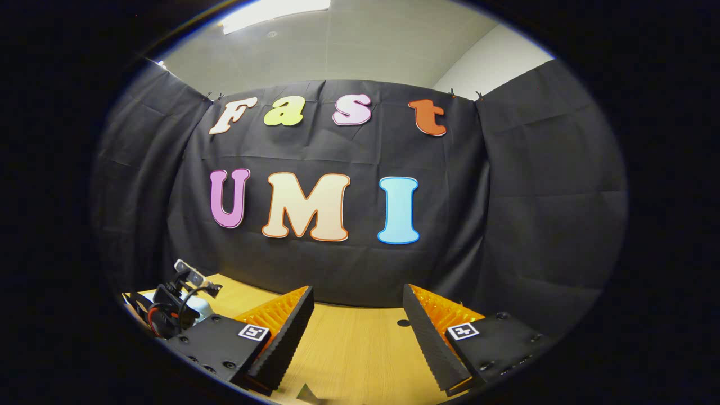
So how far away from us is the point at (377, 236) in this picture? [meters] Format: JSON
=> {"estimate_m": 0.722}
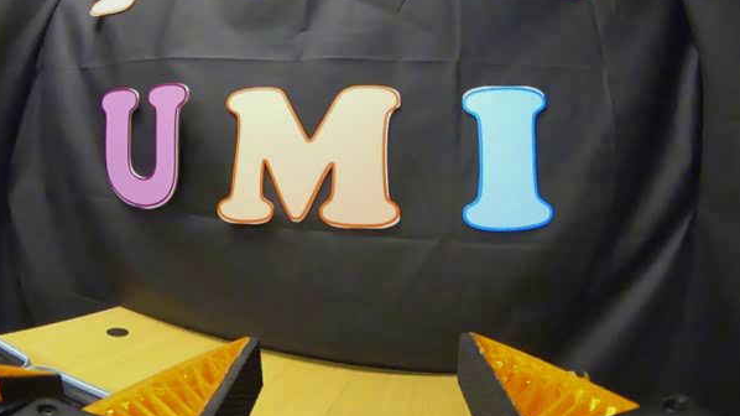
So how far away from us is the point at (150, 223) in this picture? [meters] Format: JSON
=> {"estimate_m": 0.809}
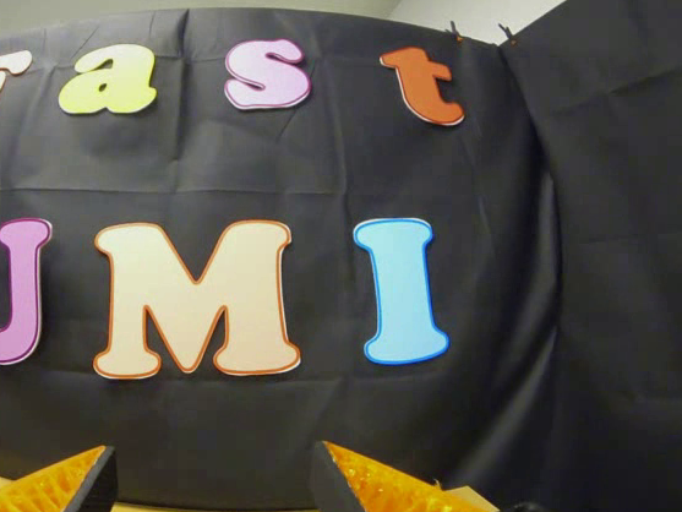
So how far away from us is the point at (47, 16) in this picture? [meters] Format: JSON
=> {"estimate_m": 1.433}
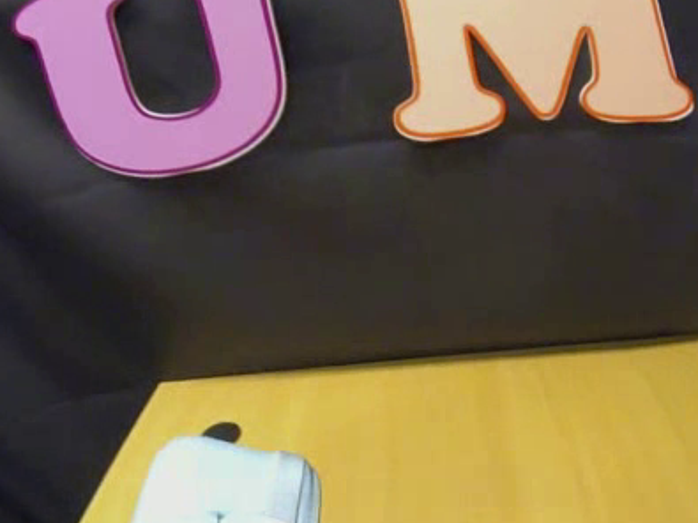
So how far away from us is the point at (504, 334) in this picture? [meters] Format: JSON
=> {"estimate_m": 0.716}
